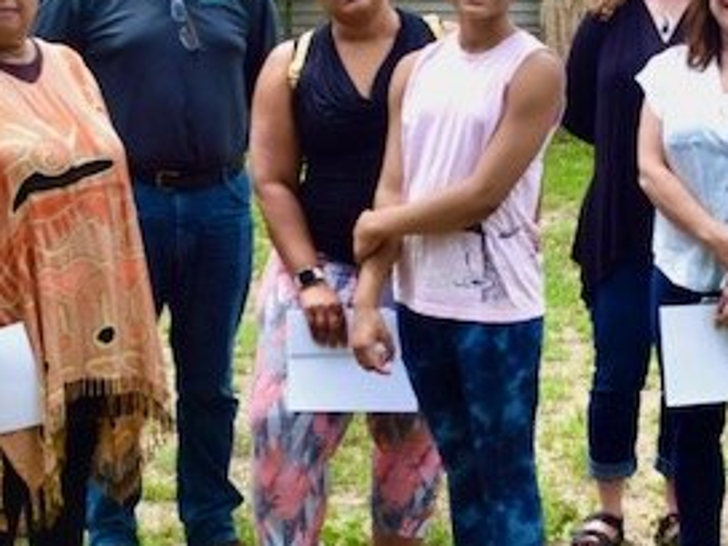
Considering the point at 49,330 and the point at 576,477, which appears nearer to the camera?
the point at 49,330

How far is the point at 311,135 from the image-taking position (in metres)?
4.22

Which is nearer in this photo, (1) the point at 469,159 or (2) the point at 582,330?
(1) the point at 469,159

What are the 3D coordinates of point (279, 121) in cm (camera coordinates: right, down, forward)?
(-19, -34, 422)

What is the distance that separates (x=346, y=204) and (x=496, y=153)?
0.48 meters

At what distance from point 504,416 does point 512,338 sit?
17 centimetres

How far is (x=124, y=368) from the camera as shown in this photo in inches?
170

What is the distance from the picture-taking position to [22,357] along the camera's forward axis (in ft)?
13.6

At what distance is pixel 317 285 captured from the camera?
4141 mm

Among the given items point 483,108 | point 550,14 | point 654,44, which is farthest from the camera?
point 550,14

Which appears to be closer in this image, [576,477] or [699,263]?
[699,263]

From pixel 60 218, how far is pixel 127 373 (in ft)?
1.29

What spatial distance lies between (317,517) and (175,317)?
906 millimetres

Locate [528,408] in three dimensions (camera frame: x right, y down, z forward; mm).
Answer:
(358, 294, 4024)

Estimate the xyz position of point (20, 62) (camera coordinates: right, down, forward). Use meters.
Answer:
(-0.77, -0.48, 4.28)

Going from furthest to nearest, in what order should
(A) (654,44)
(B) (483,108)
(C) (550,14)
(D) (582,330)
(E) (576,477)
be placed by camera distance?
(C) (550,14)
(D) (582,330)
(E) (576,477)
(A) (654,44)
(B) (483,108)

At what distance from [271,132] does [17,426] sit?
85 cm

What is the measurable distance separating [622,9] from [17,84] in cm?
159

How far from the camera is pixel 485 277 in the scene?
3980mm

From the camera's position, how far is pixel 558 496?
5.64 metres

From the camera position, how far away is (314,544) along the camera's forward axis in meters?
4.38

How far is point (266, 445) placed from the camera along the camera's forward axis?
170 inches

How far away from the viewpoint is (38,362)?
13.8ft
